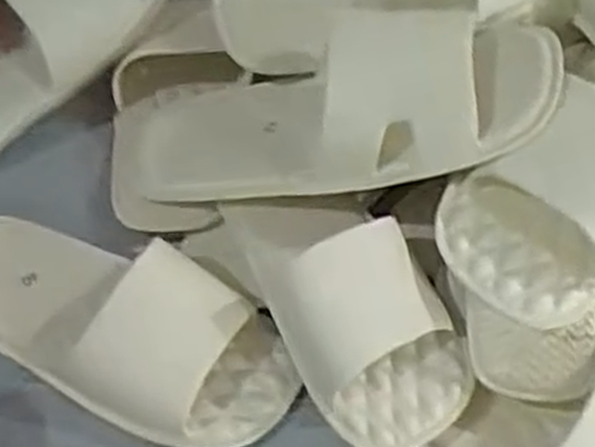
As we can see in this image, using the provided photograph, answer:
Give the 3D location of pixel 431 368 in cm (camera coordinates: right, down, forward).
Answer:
(7.6, 8.2, 53.9)

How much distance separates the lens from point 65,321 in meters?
0.564

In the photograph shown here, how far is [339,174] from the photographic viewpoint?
22.25 inches

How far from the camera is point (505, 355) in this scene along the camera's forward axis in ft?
1.736

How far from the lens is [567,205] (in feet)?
1.771

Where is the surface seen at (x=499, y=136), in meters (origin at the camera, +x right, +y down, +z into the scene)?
(0.116, -0.050, 0.543)

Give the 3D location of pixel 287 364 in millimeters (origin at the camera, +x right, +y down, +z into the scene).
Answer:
(-6, 83, 563)

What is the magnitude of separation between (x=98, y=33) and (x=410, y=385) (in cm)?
31.0

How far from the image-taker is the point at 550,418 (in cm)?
53.7

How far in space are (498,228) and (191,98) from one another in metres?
0.234

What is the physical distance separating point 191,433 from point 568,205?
248 millimetres

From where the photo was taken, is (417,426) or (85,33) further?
(85,33)

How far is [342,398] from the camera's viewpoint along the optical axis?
527 millimetres

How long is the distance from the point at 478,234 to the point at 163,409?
0.203 meters

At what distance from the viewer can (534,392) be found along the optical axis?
1.718 ft

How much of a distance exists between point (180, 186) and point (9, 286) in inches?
4.70

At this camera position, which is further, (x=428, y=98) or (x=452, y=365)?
(x=428, y=98)

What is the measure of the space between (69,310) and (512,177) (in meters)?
0.270

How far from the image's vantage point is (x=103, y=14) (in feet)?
2.103

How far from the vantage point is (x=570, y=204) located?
53.9 centimetres

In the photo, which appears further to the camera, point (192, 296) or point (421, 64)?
point (421, 64)
